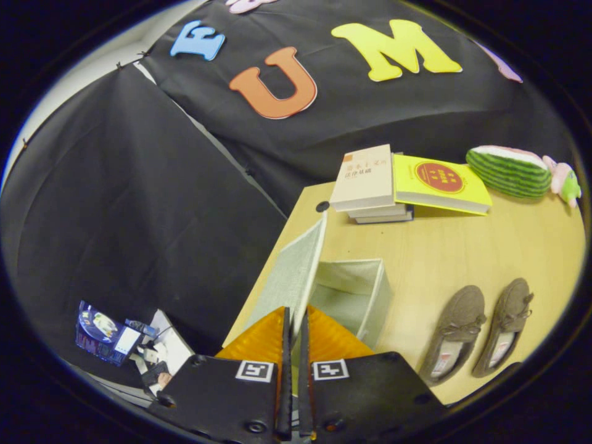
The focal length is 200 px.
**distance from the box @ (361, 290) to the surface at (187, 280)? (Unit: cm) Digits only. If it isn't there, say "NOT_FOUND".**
84.4

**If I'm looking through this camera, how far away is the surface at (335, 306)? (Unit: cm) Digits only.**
42.6

